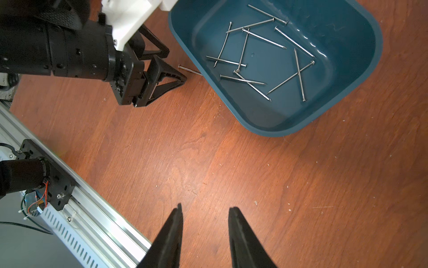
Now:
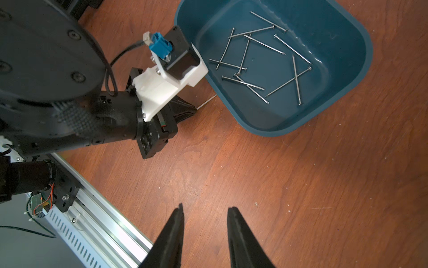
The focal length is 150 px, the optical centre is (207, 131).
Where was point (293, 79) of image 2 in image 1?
[296, 74]
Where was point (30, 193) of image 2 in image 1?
[24, 191]
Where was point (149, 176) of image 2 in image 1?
[146, 174]
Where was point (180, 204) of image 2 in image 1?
[179, 203]
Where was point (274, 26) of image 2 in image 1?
[274, 19]
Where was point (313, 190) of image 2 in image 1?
[315, 189]
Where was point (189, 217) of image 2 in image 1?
[187, 216]
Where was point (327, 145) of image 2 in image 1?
[329, 142]
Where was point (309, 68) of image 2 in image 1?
[313, 61]
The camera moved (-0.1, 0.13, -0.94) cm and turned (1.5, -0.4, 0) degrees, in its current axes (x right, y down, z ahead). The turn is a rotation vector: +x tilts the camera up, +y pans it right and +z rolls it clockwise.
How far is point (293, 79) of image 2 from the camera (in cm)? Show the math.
Match in image 1: (296, 74)
Lens distortion: small
Corrected for the turn = (296, 74) rotated by (-1.5, 0.4, 0) degrees = (297, 78)
Disparity in x = 297 - 293 = 4 px, too small to triangulate
Estimated depth ≈ 23.1 cm
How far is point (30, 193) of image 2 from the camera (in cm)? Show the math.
Match in image 1: (24, 191)
Lens distortion: small, but non-square pixels can throw off triangulation
Estimated depth ≈ 34.6 cm
